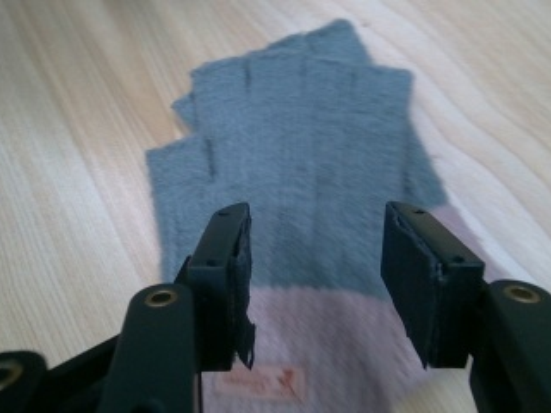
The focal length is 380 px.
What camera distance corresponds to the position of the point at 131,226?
167 mm

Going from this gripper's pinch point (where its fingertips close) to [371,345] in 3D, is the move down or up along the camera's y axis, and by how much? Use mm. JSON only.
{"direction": "down", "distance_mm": 48}

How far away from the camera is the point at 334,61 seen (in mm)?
174

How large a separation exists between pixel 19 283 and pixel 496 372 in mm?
181

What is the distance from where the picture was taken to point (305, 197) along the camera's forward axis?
0.159m

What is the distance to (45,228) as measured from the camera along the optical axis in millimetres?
171

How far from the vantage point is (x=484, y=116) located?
165mm

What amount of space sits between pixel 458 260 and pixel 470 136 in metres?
0.114

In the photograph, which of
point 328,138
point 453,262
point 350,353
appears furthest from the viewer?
point 328,138

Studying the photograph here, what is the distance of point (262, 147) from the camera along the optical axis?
164 millimetres

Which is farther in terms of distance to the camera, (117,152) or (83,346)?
(117,152)

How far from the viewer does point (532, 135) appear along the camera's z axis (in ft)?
0.527

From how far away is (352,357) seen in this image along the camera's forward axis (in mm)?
144

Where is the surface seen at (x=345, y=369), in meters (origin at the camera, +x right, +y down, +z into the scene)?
(0.027, 0.063, 0.143)

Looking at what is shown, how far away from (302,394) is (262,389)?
1.5 cm

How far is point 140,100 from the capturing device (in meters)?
0.184

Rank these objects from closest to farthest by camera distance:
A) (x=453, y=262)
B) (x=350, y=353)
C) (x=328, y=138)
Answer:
(x=453, y=262), (x=350, y=353), (x=328, y=138)

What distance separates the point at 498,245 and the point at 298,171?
88 millimetres

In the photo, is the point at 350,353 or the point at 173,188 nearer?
the point at 350,353

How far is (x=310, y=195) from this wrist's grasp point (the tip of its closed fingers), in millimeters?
48

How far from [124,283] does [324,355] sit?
0.088 m

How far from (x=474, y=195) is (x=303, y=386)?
0.345 feet

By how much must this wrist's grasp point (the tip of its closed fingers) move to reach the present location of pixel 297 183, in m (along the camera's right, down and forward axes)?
(-0.002, -0.016, 0.048)

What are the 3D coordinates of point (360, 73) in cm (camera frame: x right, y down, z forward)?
(3.9, -6.1, 17.1)

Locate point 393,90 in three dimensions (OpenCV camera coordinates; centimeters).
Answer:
(5.4, -5.3, 16.9)

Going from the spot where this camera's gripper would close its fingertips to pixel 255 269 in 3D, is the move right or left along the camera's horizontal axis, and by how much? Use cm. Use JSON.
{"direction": "left", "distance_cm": 2.0}

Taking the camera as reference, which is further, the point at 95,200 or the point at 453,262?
the point at 95,200
